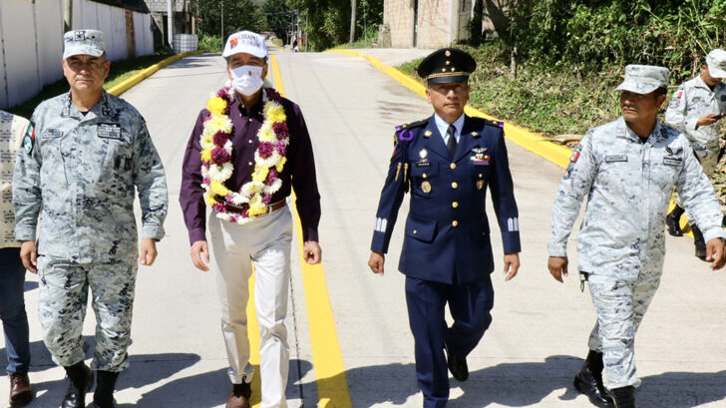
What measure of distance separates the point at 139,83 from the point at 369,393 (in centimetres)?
2040

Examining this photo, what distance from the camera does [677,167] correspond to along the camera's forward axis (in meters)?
4.12

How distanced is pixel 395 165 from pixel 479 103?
1474 centimetres

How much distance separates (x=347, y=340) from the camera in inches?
208

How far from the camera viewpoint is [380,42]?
155 feet

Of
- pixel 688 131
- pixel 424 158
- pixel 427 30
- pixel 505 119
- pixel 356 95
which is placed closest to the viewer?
pixel 424 158

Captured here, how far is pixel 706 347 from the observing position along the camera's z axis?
5.37 meters

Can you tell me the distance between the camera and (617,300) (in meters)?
4.07

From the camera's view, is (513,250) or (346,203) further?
(346,203)

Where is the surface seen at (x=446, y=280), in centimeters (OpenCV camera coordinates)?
(39, 37, 404)

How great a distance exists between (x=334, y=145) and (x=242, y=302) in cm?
909

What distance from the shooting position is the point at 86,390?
14.0 ft

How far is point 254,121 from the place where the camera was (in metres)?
3.96

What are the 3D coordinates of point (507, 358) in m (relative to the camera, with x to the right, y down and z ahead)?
(0.85, 0.92, 5.09)

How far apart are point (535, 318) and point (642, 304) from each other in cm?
163

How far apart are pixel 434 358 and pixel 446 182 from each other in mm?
855

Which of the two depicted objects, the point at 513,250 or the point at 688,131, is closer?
the point at 513,250

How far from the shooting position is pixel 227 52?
3.86 m

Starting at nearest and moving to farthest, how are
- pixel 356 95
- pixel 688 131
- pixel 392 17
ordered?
pixel 688 131
pixel 356 95
pixel 392 17

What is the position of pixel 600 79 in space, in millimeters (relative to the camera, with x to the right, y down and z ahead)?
(4319, -2267, 16036)

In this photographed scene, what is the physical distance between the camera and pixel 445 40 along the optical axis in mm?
32945

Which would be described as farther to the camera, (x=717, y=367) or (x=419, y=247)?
(x=717, y=367)

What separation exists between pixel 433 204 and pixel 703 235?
1.24 meters
